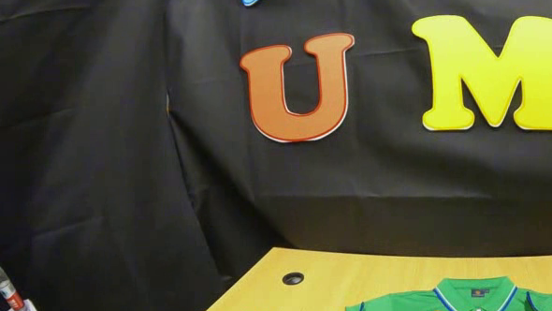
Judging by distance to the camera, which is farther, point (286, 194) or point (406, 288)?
point (286, 194)

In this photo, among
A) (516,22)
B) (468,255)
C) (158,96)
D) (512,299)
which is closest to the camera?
(512,299)

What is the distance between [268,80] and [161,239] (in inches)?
22.76

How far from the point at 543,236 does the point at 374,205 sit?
42.8 centimetres

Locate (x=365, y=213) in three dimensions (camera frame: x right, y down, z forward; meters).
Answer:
(0.213, 0.156, 0.682)

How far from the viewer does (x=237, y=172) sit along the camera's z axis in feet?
2.74

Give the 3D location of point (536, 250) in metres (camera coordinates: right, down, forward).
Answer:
(0.595, 0.236, 0.464)

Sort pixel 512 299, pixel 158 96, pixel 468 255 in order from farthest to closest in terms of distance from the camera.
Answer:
pixel 158 96 → pixel 468 255 → pixel 512 299

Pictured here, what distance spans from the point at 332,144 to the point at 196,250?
0.55 meters

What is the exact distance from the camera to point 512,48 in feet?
1.48

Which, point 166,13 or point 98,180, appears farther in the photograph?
point 166,13

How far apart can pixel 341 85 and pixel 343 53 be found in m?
0.09

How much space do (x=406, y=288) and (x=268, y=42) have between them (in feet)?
2.52

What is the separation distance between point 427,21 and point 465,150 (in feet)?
1.13

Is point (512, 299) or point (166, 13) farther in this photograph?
point (166, 13)

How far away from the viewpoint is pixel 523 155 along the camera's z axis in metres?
0.47

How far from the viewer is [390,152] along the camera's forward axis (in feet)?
2.06

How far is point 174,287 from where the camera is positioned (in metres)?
0.80

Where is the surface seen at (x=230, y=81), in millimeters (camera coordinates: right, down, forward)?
(-137, -236, 827)

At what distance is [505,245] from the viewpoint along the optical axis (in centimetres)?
50.9

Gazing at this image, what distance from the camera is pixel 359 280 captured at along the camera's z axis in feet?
1.95

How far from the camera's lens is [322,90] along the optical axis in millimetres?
702

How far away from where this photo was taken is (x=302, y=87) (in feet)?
2.39
